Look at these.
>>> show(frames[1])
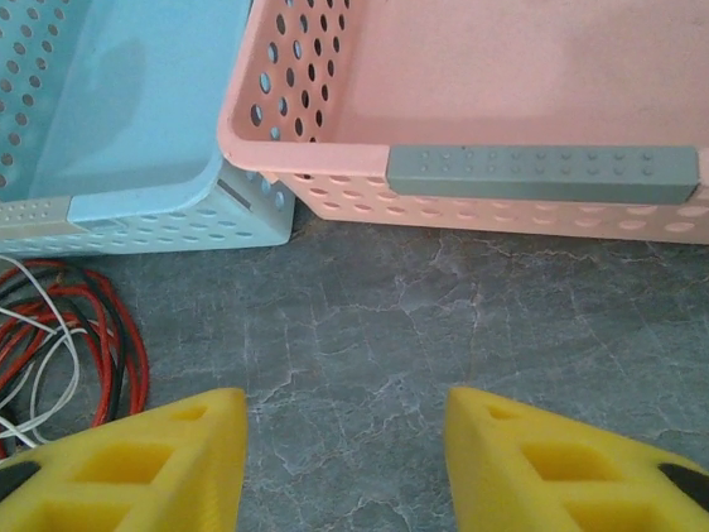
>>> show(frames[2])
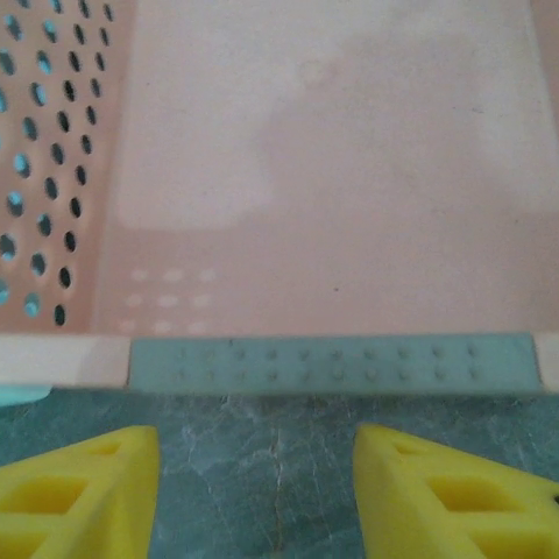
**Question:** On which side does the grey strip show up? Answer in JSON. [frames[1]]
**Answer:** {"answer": "right"}

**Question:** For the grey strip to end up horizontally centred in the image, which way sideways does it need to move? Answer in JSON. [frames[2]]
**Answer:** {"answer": "left"}

